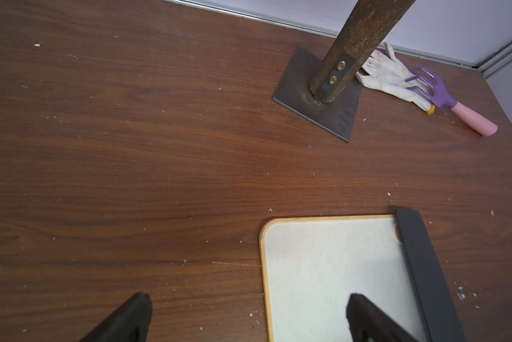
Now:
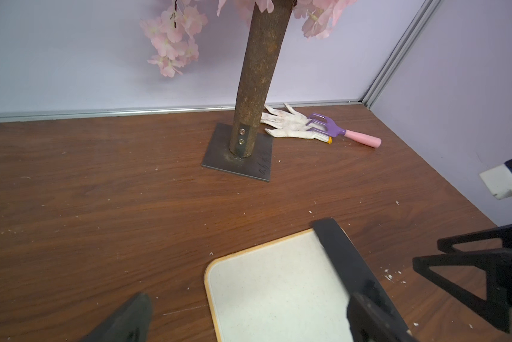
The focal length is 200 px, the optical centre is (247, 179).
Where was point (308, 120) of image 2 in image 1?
[410, 75]
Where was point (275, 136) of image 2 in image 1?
[365, 85]
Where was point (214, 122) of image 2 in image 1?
[294, 46]
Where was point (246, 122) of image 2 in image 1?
[352, 52]
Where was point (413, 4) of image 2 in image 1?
out of view
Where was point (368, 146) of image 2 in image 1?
[475, 131]
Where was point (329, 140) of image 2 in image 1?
[430, 110]
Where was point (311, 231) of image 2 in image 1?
[388, 217]
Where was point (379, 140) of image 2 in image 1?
[495, 128]
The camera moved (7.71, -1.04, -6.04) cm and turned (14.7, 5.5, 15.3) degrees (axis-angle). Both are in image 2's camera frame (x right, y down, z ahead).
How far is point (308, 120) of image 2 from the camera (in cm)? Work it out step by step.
In image 1: (410, 75)
Lens distortion: small, but non-square pixels can throw off triangulation
Estimated depth ~ 54.1 cm
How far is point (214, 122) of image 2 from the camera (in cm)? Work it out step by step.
In image 1: (294, 46)
Lens distortion: small, but non-square pixels can throw off triangulation
Estimated depth ~ 48.7 cm
